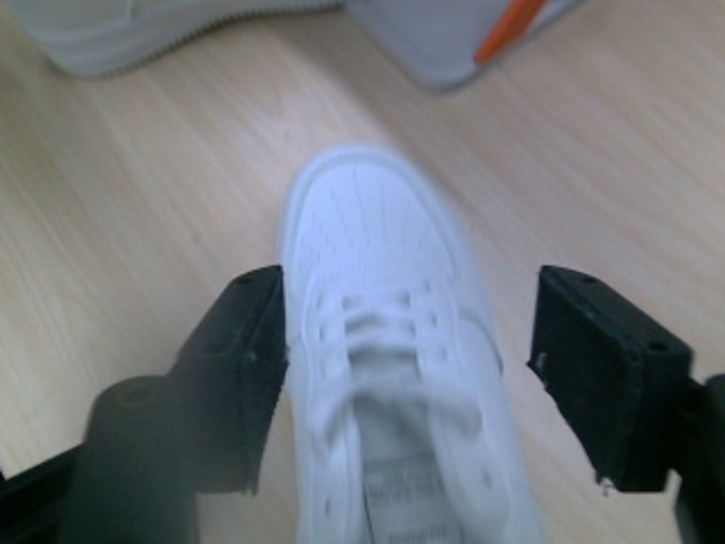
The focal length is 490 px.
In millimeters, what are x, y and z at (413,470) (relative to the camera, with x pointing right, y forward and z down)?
(19, 186, 75)

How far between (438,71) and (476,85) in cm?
2.7

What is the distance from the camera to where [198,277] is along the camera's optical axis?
28.3cm

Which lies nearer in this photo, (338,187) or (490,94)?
(338,187)

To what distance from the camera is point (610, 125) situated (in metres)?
0.304

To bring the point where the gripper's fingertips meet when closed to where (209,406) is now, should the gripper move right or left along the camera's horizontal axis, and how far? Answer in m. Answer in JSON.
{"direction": "left", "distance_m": 0.032}

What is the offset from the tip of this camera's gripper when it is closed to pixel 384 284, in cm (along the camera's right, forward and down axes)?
(-0.1, 9.2, -0.1)

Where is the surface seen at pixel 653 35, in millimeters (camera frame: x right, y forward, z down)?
(193, 323, -157)

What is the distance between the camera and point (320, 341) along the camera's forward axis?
0.628 ft

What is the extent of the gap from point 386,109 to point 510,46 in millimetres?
96

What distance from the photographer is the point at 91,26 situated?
32.4cm

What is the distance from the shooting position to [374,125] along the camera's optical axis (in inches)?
12.16

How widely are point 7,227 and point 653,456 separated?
34.4 centimetres

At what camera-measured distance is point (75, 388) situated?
0.268 metres

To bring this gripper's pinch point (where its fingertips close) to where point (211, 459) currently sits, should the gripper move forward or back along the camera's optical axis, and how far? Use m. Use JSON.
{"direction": "back", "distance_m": 0.038}

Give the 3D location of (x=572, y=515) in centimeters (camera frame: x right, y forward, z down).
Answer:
(10.4, 24.1, 12.0)

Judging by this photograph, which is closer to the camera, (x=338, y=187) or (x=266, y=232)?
(x=338, y=187)

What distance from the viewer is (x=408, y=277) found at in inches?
8.17

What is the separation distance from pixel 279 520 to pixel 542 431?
141 mm

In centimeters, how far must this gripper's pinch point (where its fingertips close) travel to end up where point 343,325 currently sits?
8.3

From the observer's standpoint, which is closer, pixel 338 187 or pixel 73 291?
pixel 338 187

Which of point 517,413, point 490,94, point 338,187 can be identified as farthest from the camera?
point 490,94

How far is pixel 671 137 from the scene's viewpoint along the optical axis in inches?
11.83

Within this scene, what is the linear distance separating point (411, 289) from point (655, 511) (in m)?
0.171

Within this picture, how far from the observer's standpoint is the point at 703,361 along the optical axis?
0.854ft

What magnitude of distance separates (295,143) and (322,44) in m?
0.077

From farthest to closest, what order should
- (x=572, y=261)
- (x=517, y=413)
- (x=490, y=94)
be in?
(x=490, y=94)
(x=572, y=261)
(x=517, y=413)
